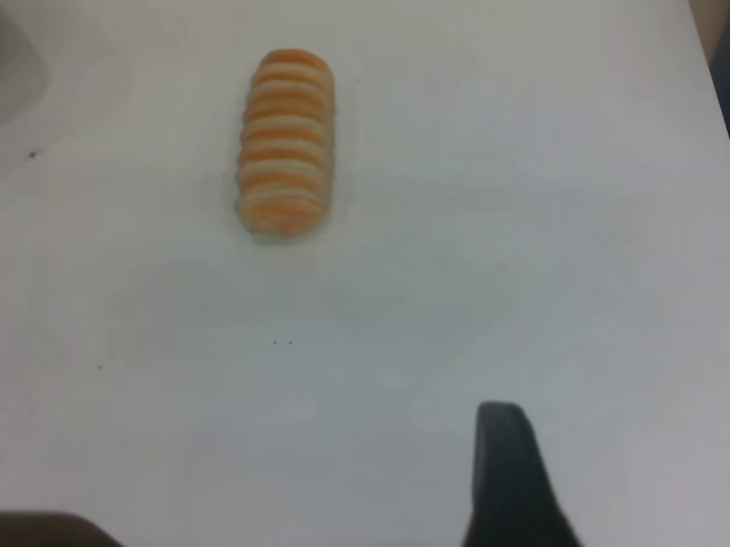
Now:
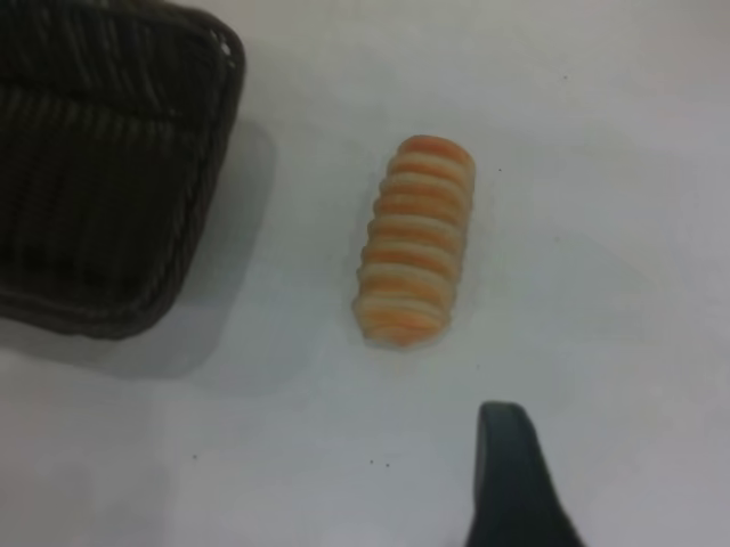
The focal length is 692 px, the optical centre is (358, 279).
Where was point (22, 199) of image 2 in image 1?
out of view
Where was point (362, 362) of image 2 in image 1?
[253, 260]
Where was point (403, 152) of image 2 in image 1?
[264, 64]
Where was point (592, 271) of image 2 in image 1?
[449, 157]
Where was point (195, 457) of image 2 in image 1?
[102, 364]
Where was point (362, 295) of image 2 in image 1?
[243, 194]
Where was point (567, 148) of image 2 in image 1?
[414, 57]
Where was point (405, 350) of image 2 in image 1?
[292, 244]
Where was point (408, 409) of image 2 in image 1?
[302, 293]
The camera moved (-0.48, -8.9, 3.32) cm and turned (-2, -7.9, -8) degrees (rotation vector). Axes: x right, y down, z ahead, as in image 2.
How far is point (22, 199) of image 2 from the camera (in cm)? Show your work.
In image 1: out of view, so can't triangulate
Depth by eye ≈ 47.3 cm
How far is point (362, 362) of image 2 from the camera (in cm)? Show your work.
In image 1: (253, 260)
Lens distortion: small
Without the rotation = (253, 260) rotated by (2, 7.9, 8) degrees = (354, 228)
Parallax in y = 228 − 362 = -134 px
Pixels from centre = 228 − 279 = -51 px
Depth = (focal length × move down − pixels from centre × move ahead) / parallax = (692 × (-8.9) − (-51) × 3.32) / (-134) = (-6158.8 − (-169.32)) / (-134) = -5989.48 / (-134) = 44.7 cm
